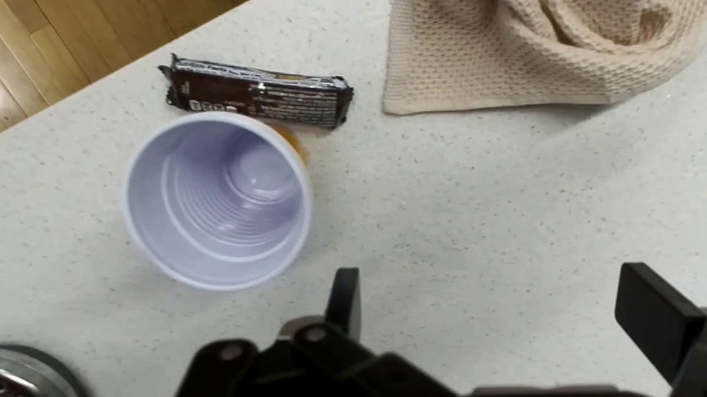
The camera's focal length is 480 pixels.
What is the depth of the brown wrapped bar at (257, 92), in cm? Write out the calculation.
True size ≈ 12.3 cm
Edge pixels: (168, 81), (349, 105)
Size in pixels = sqrt((349 - 168)^2 + (105 - 81)^2) = 183 px
Depth = focal length * true size / size in pixels = 480 * 12.3 / 183 = 32.3 cm
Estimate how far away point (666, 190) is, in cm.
40.0
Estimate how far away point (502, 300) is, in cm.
41.9
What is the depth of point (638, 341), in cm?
14.7
